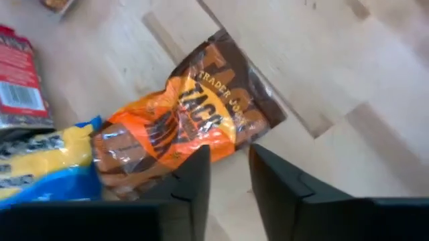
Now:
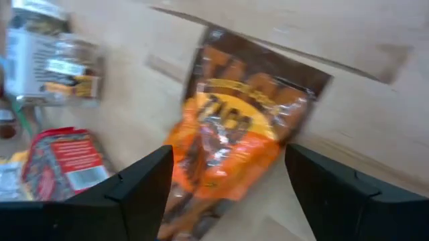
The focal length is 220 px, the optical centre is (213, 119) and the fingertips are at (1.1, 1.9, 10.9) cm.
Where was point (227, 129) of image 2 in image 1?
[201, 118]
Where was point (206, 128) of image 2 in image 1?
[185, 110]
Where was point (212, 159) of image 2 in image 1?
[183, 137]
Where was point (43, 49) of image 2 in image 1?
out of view
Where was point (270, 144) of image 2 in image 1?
[230, 144]
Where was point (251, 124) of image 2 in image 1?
[221, 123]
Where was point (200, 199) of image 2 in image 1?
[162, 164]
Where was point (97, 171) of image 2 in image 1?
[31, 93]
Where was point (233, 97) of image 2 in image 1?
[215, 96]
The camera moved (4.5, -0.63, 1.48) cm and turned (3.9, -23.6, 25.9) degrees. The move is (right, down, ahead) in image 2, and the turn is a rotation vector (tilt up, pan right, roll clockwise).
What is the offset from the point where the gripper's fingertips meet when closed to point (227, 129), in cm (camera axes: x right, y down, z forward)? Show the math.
In image 1: (201, 118)
Lens distortion: small
Without the rotation = (201, 118) rotated by (-3.9, 23.6, -25.9) degrees = (296, 117)
Shift in x = 296 − 227 = 69 px
Pixels from centre = 296 − 213 = 83 px
Depth = (focal length × move right − pixels from centre × move ahead) / shift = (220 × 4.5 − 83 × 1.48) / 69 = (990 − 122.84) / 69 = 867.16 / 69 = 12.6 cm
Right of the camera = (x − centre x) × depth / focal length = (227 − 213) × 12.6 / 220 = 0.8 cm
Down from the camera = (y − centre y) × depth / focal length = (129 − 119) × 12.6 / 220 = 0.6 cm
From the fingertips = (right, down, depth) − fingertips = (0.8, 0.6, 12.6) − (1.1, 1.9, 10.9) = (-0.3, -1.3, 1.7) cm
Between the fingers? no
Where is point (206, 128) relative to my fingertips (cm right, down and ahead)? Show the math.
In image 1: (185, 110)
Lens distortion: small
Without the rotation = (185, 110) rotated by (-3.9, 23.6, -25.9) degrees = (277, 117)
Shift in x = 277 − 206 = 71 px
Pixels from centre = 277 − 213 = 64 px
Depth = (focal length × move right − pixels from centre × move ahead) / shift = (220 × 4.5 − 64 × 1.48) / 71 = (990 − 94.72) / 71 = 895.28 / 71 = 12.6 cm
Right of the camera = (x − centre x) × depth / focal length = (206 − 213) × 12.6 / 220 = -0.4 cm
Down from the camera = (y − centre y) × depth / focal length = (128 − 119) × 12.6 / 220 = 0.5 cm
From the fingertips = (right, down, depth) − fingertips = (-0.4, 0.5, 12.6) − (1.1, 1.9, 10.9) = (-1.5, -1.4, 1.7) cm
Between the fingers? no
